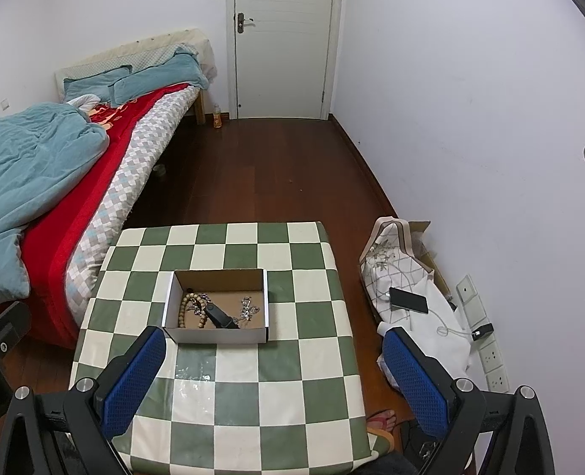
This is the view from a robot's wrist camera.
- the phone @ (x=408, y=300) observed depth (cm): 80.3
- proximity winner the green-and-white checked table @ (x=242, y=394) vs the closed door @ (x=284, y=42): green-and-white checked table
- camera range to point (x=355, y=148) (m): 1.825
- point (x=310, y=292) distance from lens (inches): 20.9
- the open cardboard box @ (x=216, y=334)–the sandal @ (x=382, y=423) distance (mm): 668
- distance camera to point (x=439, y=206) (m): 0.944
